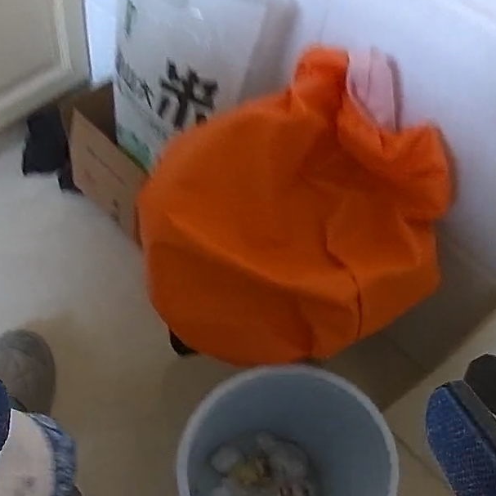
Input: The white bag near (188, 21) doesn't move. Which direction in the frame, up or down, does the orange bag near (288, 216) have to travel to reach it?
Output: up
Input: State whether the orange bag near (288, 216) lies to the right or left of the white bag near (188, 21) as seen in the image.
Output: right
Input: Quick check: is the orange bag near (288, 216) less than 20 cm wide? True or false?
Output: false
